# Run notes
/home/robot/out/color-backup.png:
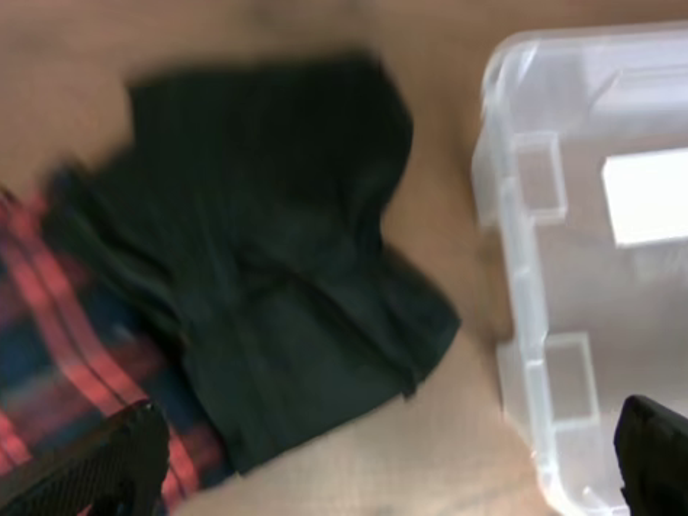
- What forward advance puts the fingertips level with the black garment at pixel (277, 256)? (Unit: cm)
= 23.6
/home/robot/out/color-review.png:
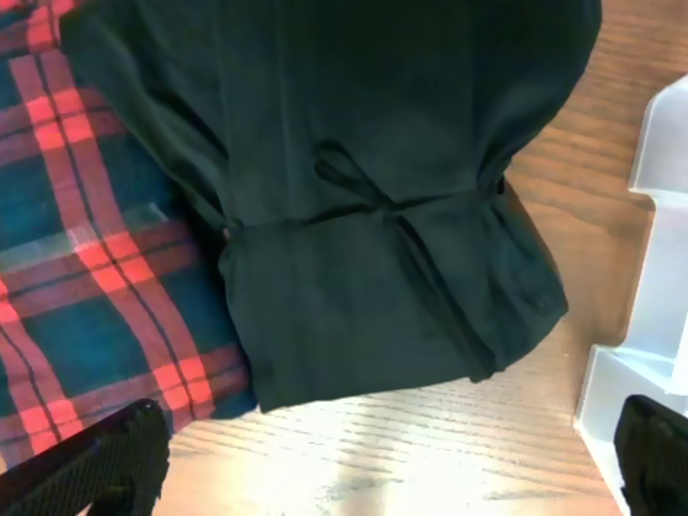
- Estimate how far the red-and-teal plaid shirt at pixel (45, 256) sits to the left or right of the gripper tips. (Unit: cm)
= left: 18.0
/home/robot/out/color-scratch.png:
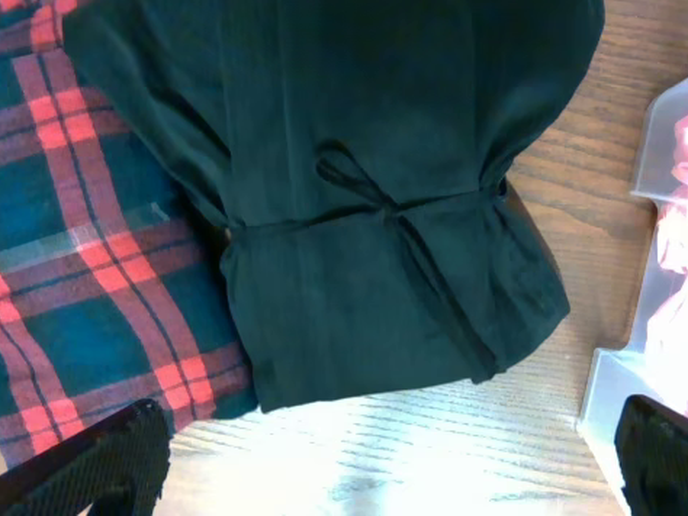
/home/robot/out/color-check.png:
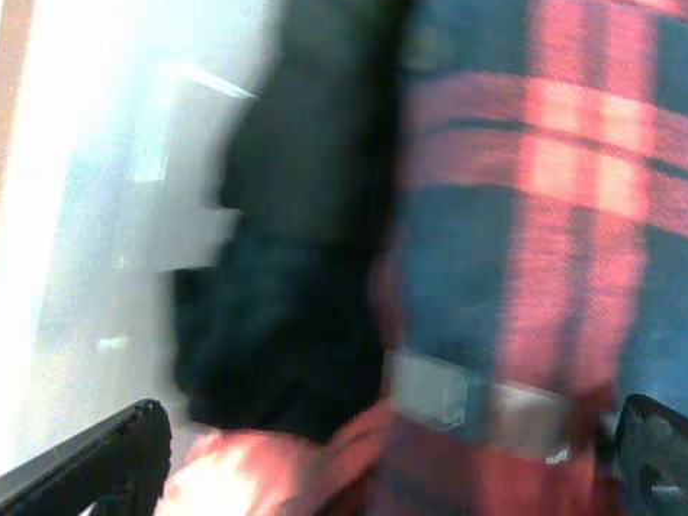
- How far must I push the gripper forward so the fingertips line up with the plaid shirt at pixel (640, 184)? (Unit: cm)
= 3.8
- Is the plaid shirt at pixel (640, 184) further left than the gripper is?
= no
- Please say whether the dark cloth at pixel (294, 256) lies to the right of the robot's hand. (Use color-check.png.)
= no
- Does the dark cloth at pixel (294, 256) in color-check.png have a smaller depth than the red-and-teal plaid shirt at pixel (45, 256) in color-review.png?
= yes
